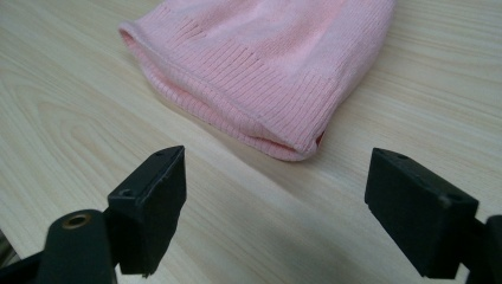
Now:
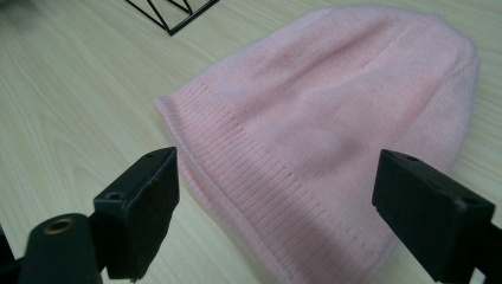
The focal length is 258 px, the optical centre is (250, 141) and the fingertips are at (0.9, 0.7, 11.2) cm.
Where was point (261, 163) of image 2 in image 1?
[224, 49]
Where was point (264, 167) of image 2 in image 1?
[228, 51]
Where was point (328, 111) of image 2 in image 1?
[281, 6]
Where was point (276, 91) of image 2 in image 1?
[234, 2]
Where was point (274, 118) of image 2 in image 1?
[234, 24]
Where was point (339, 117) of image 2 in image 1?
[291, 6]
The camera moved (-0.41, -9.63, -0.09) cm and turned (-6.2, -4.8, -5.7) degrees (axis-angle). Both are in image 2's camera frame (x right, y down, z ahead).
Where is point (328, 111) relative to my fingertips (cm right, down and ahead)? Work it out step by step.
Match in image 1: (281, 6)
Lens distortion: small
Corrected for the turn = (281, 6) rotated by (6.2, 4.8, 5.7) degrees = (322, -29)
Shift in y = -29 - 111 = -140 px
Pixels from centre = -29 - 141 = -170 px
Depth = (focal length * move down - pixels from centre * move ahead) / shift = (258 * (-9.63) - (-170) * (-0.09)) / (-140) = (-2484.54 - 15.3) / (-140) = -2499.84 / (-140) = 17.9 cm
Right of the camera = (x - centre x) * depth / focal length = (328 - 250) * 17.9 / 258 = 5.4 cm
Down from the camera = (y - centre y) * depth / focal length = (111 - 141) * 17.9 / 258 = -2.1 cm
From the fingertips = (right, down, depth) - fingertips = (5.4, -2.1, 17.9) - (0.9, 0.7, 11.2) = (4.5, -2.8, 6.7) cm
Would the fingertips close on that exact spot? no
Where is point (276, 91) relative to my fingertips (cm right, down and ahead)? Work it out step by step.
Match in image 1: (234, 2)
Lens distortion: small
Corrected for the turn = (234, 2) rotated by (6.2, 4.8, 5.7) degrees = (272, -36)
Shift in y = -36 - 91 = -127 px
Pixels from centre = -36 - 141 = -177 px
Depth = (focal length * move down - pixels from centre * move ahead) / shift = (258 * (-9.63) - (-177) * (-0.09)) / (-127) = (-2484.54 - 15.93) / (-127) = -2500.47 / (-127) = 19.7 cm
Right of the camera = (x - centre x) * depth / focal length = (276 - 250) * 19.7 / 258 = 2.0 cm
Down from the camera = (y - centre y) * depth / focal length = (91 - 141) * 19.7 / 258 = -3.8 cm
From the fingertips = (right, down, depth) - fingertips = (2.0, -3.8, 19.7) - (0.9, 0.7, 11.2) = (1.1, -4.5, 8.5) cm
Would the fingertips close on that exact spot? no
